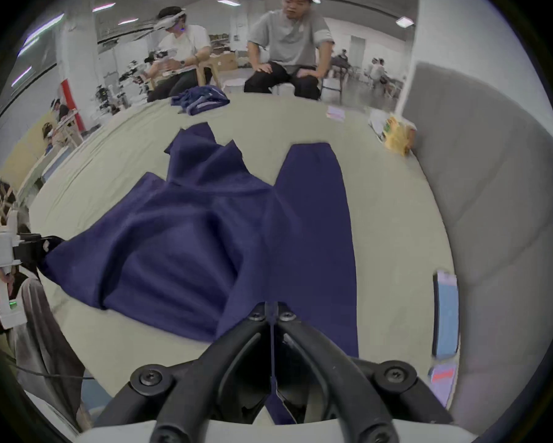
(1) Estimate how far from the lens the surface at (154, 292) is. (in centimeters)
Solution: about 18.4 cm
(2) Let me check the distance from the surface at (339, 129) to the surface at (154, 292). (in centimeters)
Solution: about 65.1 cm
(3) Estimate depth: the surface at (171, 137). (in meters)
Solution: about 0.448 m
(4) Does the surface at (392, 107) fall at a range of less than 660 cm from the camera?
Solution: yes
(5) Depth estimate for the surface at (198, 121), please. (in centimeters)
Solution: about 51.7 cm
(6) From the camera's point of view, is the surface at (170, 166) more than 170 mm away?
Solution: yes
